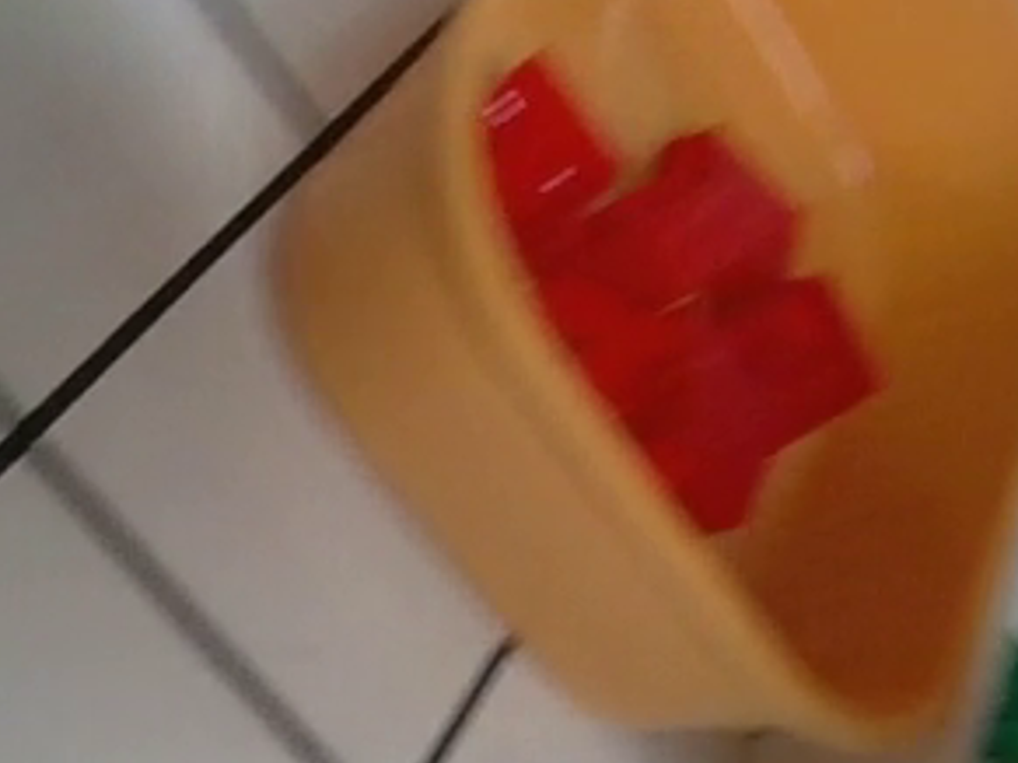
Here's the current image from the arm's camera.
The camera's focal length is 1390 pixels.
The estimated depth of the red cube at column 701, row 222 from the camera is 33.0 centimeters.
